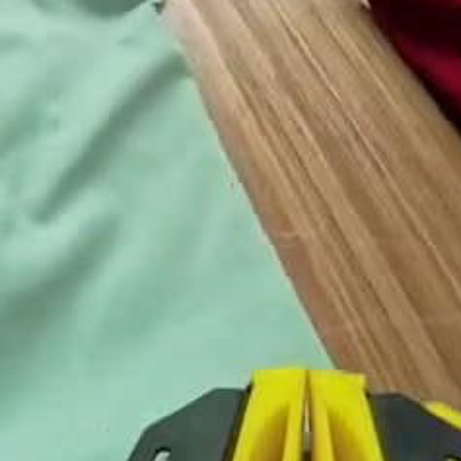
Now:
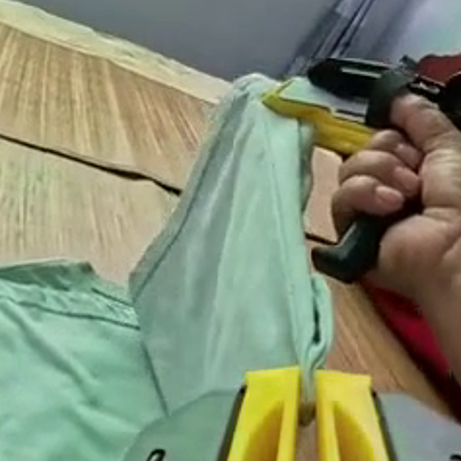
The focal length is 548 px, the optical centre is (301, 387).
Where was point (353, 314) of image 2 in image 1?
[360, 43]
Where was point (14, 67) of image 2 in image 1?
out of view
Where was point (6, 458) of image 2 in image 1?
out of view
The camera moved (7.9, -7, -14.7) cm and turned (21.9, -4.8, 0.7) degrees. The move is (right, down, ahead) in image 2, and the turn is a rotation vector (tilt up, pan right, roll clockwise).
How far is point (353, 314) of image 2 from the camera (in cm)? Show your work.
In image 1: (360, 43)
Lens distortion: too large to triangulate
Depth ≈ 102.4 cm
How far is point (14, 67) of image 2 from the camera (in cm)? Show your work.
In image 1: out of view, so can't triangulate
Depth ≈ 100.5 cm
